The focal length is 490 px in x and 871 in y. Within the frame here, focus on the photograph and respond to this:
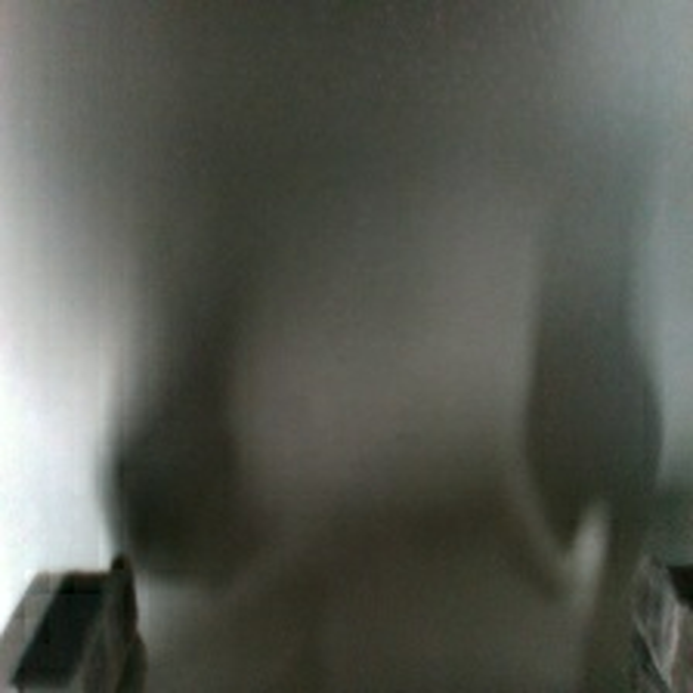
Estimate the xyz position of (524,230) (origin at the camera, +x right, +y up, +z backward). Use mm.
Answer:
(26, 9, -73)

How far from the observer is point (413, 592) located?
9.1 centimetres

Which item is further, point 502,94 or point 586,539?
point 586,539

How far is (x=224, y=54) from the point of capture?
6.6 centimetres

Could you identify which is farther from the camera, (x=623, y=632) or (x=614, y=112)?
(x=623, y=632)

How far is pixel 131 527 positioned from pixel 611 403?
8.2 centimetres

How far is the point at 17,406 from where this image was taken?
7.9cm

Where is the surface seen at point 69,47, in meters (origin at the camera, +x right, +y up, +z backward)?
(-0.037, 0.022, -0.065)

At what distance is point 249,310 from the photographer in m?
0.075

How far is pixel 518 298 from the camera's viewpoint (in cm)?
7.6

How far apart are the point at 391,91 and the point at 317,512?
0.042 m

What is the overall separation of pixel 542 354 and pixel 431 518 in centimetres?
2.5

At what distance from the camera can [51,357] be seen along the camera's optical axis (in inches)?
3.01

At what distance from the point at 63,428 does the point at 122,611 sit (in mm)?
19

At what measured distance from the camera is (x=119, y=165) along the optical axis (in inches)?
2.72

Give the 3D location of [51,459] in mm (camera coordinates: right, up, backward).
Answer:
(-50, -11, -82)

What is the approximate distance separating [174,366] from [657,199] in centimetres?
7.5

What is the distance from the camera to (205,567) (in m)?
0.088

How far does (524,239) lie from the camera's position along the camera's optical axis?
0.074 meters

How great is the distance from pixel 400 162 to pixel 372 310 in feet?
0.045
